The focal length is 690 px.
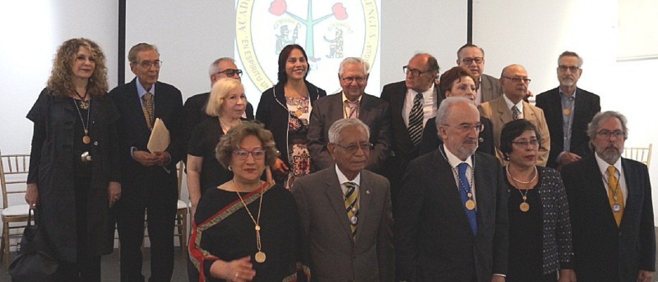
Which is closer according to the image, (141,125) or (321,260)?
(321,260)

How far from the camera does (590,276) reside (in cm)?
354

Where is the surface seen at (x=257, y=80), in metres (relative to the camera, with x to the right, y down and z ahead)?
(-0.62, -0.52, 5.96)

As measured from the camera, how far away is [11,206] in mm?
5527

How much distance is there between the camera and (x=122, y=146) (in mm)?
4086

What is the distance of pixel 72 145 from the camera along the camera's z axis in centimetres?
374

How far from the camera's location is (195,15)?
19.6ft

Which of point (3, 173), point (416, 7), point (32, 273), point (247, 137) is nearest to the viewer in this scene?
point (247, 137)

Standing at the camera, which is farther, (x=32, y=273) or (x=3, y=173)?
(x=3, y=173)

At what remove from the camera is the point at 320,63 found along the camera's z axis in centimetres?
619

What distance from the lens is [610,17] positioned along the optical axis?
26.0 ft

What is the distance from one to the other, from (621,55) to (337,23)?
156 inches

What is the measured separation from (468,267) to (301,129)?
61.2 inches

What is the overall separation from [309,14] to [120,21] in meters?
1.65

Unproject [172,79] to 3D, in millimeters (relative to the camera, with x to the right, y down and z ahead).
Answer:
(-1364, -533, 6000)

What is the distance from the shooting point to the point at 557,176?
3.30 metres

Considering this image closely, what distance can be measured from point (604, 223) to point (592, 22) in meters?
4.79

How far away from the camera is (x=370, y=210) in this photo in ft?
10.2

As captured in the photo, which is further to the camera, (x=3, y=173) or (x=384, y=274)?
(x=3, y=173)

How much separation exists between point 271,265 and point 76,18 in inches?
157

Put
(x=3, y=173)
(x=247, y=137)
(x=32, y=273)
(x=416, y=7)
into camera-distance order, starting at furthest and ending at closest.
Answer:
(x=416, y=7)
(x=3, y=173)
(x=32, y=273)
(x=247, y=137)

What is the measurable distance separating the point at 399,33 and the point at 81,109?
11.7 ft

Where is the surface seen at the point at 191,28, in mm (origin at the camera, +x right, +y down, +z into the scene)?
(-1192, -979, 5957)
